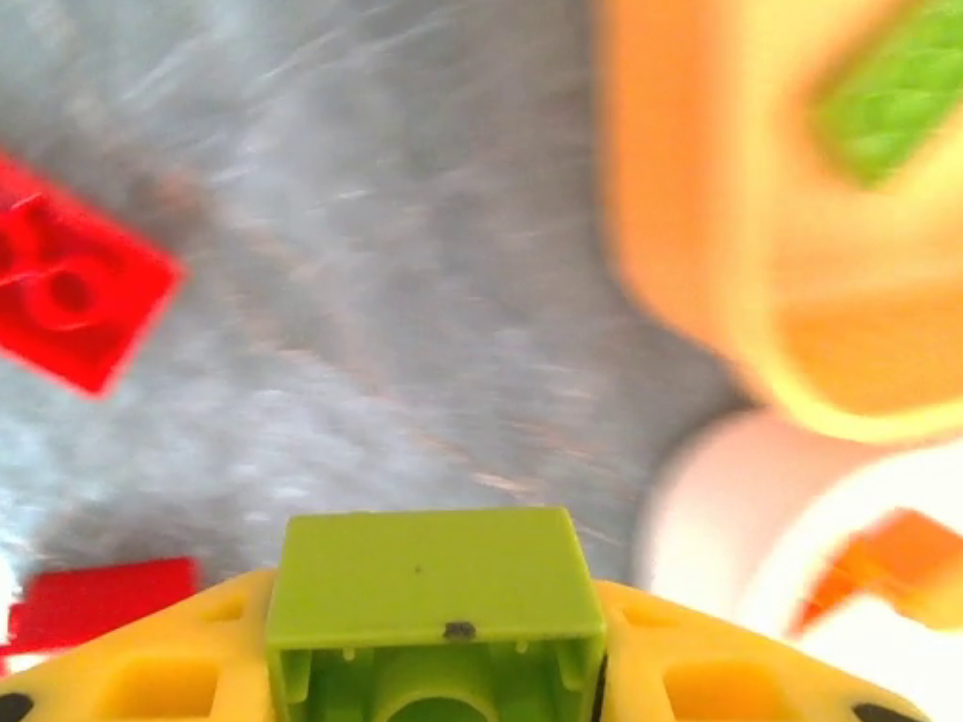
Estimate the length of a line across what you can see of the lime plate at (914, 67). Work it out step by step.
Actual size ≈ 3.1 cm
Edges: (881, 33), (955, 107)
Apparent size = √((955 − 881)² + (107 − 33)²) = 105 px
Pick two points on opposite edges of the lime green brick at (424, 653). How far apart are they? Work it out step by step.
Actual size ≈ 3.0 cm
Edges: (267, 653), (606, 653)
Apparent size = 606 − 267 = 339 px
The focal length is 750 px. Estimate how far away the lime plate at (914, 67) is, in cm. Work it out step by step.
Distance from the camera = focal length × actual size ÷ apparent size = 750 × 3.1 ÷ 105 = 22.1 cm
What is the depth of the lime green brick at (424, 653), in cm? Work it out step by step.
Distance from the camera = focal length × actual size ÷ apparent size = 750 × 3.0 ÷ 339 = 6.6 cm
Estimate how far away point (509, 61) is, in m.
0.186
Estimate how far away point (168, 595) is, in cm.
17.5
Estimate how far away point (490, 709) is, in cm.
7.1
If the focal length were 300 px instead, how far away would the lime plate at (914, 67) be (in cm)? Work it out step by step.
Distance from the camera = focal length × actual size ÷ apparent size = 300 × 3.1 ÷ 105 = 8.9 cm
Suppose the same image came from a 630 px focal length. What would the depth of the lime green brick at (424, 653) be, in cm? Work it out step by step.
Distance from the camera = focal length × actual size ÷ apparent size = 630 × 3.0 ÷ 339 = 5.6 cm
